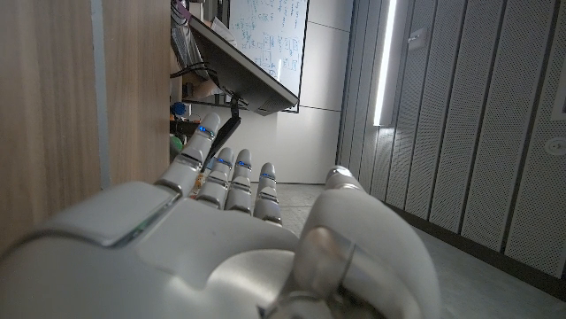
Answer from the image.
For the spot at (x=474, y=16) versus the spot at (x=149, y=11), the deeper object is the spot at (x=474, y=16).
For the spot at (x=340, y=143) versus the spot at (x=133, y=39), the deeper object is the spot at (x=340, y=143).
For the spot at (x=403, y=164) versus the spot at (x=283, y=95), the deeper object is the spot at (x=403, y=164).
